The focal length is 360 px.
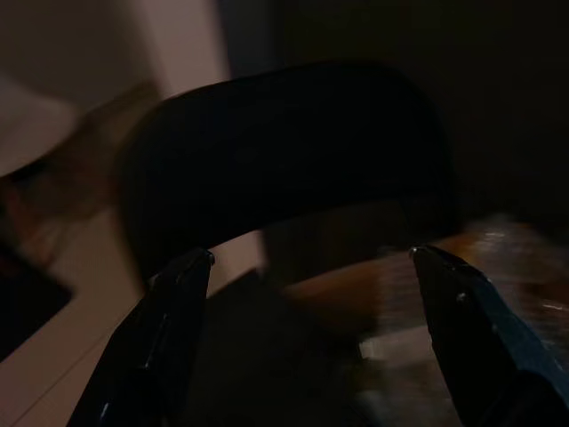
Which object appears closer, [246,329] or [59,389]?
[246,329]

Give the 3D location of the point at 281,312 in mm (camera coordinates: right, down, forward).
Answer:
(-5, 80, 290)

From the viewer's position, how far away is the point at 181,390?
0.257 feet

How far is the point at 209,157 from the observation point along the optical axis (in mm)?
372

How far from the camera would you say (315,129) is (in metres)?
0.40

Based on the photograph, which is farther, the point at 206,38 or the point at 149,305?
the point at 206,38

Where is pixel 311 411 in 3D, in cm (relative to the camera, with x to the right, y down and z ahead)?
(1.6, 13.5, 24.8)

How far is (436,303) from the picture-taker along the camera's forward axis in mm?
94

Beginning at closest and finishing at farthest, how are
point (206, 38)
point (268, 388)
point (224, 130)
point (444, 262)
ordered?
point (444, 262)
point (268, 388)
point (224, 130)
point (206, 38)

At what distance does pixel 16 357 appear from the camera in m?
0.88

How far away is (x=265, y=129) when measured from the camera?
15.02 inches

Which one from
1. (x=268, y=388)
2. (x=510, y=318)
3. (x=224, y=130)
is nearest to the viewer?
(x=510, y=318)

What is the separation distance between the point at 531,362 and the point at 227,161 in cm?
34.1

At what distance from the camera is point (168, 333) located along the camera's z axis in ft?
0.24

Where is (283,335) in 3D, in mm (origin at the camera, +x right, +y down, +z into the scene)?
(-3, 93, 276)

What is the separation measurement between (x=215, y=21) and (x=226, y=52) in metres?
0.04

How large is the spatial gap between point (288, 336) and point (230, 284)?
0.07 m

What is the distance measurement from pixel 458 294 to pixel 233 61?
460 millimetres

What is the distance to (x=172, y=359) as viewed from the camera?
7.4 centimetres

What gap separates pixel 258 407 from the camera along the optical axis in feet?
0.81

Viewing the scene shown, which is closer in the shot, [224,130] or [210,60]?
[224,130]

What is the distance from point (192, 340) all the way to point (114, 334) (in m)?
0.02
